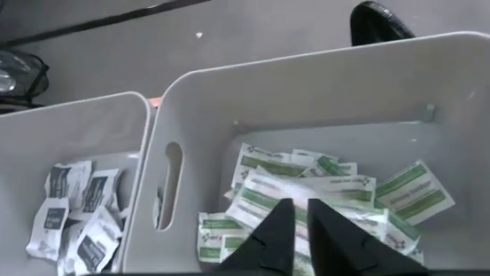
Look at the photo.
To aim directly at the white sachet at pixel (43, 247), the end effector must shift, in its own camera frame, down.
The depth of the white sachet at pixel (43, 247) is twenty-seven centimetres.
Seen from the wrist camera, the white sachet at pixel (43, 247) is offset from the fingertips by twenty-three centimetres left.
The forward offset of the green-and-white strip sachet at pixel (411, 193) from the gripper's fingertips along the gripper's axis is seven centimetres.
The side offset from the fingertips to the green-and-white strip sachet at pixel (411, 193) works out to eight centimetres right.
